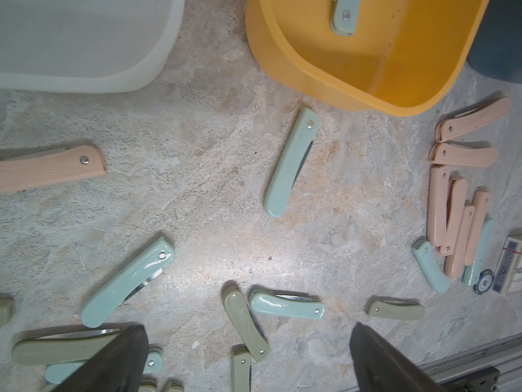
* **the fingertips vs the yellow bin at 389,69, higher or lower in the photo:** Lower.
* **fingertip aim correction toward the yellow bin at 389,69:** 13.1 cm right, 10.2 cm up.
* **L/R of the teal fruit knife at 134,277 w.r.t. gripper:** Left.
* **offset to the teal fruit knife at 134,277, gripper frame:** 10.1 cm left, 4.9 cm down, 8.4 cm forward.
